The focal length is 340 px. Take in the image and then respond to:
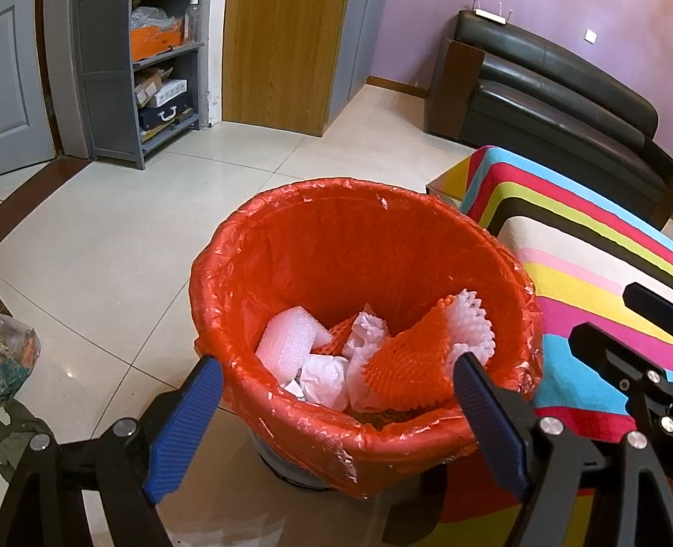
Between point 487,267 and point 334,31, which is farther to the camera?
point 334,31

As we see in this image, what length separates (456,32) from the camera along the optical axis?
1.63m

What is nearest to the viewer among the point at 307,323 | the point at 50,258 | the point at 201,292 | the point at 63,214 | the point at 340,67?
the point at 201,292

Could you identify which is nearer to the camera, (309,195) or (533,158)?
(309,195)

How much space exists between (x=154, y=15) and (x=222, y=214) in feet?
2.82

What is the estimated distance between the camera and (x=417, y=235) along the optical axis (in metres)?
0.34

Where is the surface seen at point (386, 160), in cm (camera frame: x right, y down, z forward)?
(20.8, -46.9, 134.0)

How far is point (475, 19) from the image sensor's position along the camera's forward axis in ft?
5.11

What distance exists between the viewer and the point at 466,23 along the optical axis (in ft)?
5.17

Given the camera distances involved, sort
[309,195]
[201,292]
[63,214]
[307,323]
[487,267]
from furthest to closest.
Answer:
[63,214] > [307,323] > [309,195] > [487,267] > [201,292]

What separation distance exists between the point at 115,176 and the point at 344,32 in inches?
40.83

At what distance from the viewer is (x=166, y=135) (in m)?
1.12

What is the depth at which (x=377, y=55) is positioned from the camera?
6.752 ft

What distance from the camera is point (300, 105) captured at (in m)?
1.30

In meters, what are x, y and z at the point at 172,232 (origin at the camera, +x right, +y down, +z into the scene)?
(-0.459, -0.113, 0.860)

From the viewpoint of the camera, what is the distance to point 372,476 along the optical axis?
0.503 ft

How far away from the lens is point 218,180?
1.06 m

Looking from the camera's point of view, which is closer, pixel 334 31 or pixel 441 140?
pixel 334 31

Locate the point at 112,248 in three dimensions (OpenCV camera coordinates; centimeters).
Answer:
(-62.1, -6.8, 78.1)

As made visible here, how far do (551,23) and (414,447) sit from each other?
105.23 inches

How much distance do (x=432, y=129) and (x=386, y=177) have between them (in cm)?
66.3

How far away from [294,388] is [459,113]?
5.487ft

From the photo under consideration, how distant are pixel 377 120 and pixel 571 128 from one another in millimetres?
1099
